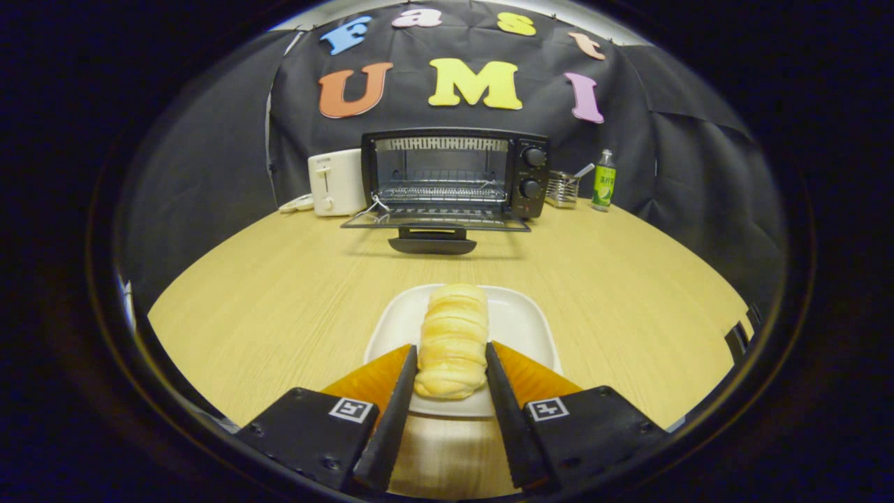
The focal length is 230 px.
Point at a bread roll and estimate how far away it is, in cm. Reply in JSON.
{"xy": [452, 340], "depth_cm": 12.5}
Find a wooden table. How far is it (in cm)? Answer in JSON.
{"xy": [279, 293], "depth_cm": 19.4}
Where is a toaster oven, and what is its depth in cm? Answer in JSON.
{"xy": [454, 175], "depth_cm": 52.8}
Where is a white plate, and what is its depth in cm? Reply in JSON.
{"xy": [520, 318], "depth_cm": 18.0}
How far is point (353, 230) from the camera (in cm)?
34.6
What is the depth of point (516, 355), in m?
0.12
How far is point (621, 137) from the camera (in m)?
0.62
